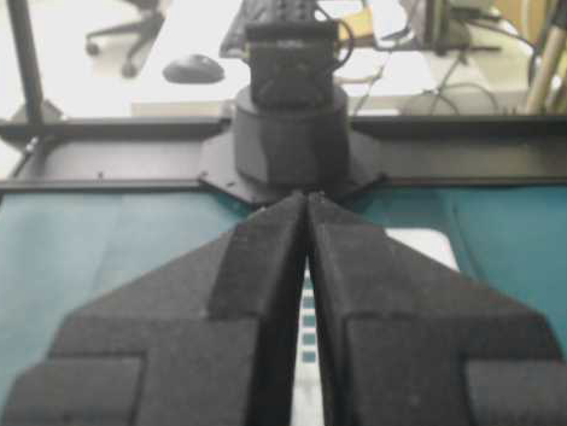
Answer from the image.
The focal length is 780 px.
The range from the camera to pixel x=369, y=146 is 780 millimetres.
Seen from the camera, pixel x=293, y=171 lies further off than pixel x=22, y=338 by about 129 millimetres.
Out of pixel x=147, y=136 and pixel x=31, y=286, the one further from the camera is pixel x=147, y=136.
